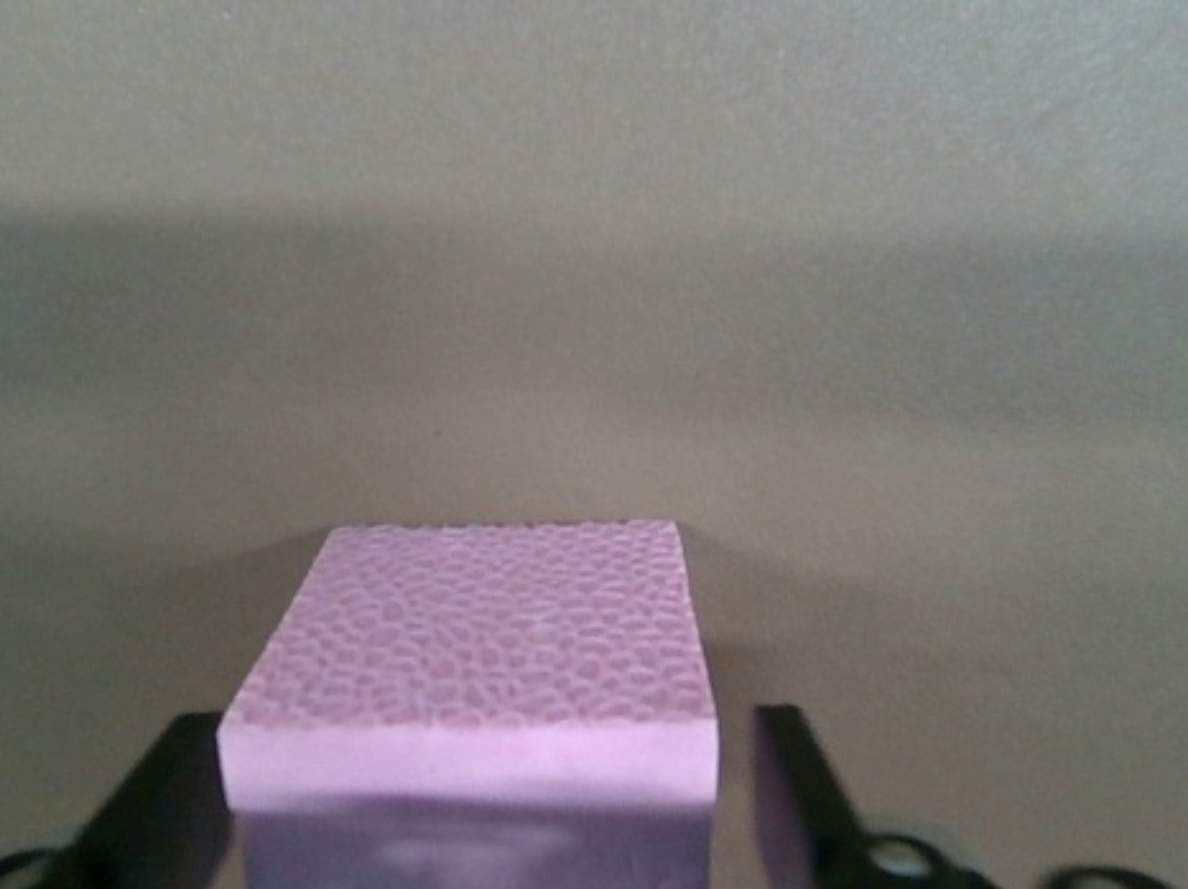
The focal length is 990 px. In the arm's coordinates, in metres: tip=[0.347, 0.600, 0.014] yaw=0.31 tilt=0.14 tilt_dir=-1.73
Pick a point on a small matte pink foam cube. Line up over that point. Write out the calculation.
Small matte pink foam cube: at (470, 729)
Spot straight below the gripper: (494, 729)
Offset right in the picture ~ 0.004 m
Offset up in the picture ~ 0.028 m
Picture right, in the arm's axes = (cos(yaw), sin(yaw)) = (cos(0.31), sin(0.31)) = (0.952, 0.305)
Picture up, in the arm's axes = (-sin(yaw), cos(yaw)) = (-0.305, 0.952)
Move = offset right * picture right + offset up * picture up = 0.004 * (0.952, 0.305) + 0.028 * (-0.305, 0.952) = (-0.005, 0.028) m
Goal = tip + move = (0.347, 0.600) + (-0.005, 0.028) = (0.342, 0.628) m
Length of the move = sqrt((-0.005)**2 + 0.028**2) = 0.028 m
Lined up already (within 0.02 m)? 0.028 >= 0.02, so no
